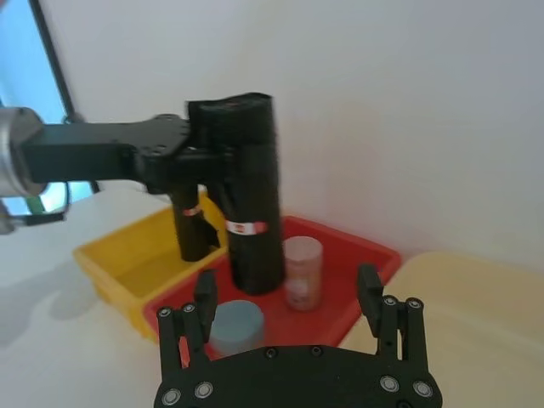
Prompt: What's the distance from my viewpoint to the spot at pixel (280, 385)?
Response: 102 millimetres

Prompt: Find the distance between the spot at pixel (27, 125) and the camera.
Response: 218 millimetres

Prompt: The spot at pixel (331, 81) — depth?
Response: 399 millimetres

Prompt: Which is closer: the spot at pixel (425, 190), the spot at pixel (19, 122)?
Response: The spot at pixel (19, 122)

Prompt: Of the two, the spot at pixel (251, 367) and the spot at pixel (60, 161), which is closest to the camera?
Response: The spot at pixel (251, 367)

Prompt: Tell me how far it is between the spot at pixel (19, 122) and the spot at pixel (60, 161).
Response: 39 millimetres

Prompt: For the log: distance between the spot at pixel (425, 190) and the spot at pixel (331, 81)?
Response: 169 millimetres

